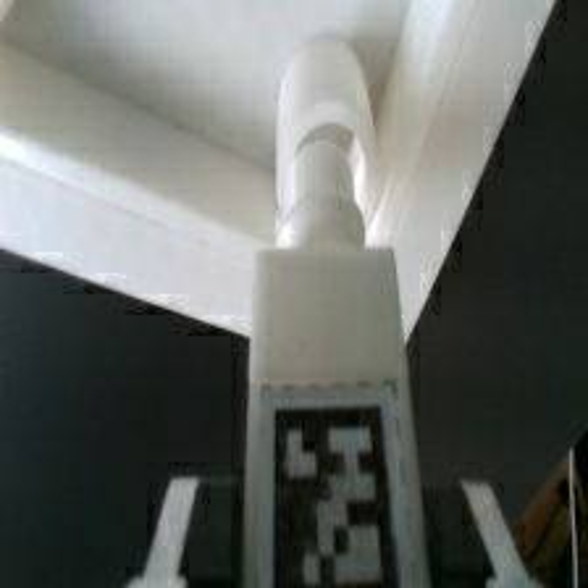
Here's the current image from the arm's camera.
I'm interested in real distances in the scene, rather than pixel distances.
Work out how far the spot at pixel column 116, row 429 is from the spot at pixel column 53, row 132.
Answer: 11.3 cm
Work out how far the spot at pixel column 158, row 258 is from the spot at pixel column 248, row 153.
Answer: 4.0 cm
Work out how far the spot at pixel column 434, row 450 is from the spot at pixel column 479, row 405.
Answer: 2.9 cm
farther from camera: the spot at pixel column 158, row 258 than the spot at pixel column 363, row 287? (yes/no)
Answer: yes
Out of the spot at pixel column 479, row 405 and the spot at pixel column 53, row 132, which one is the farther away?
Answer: the spot at pixel column 479, row 405
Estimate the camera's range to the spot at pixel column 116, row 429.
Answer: 21.4 cm
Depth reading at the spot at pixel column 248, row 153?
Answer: 15.5 cm
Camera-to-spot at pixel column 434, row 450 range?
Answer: 23.6 cm
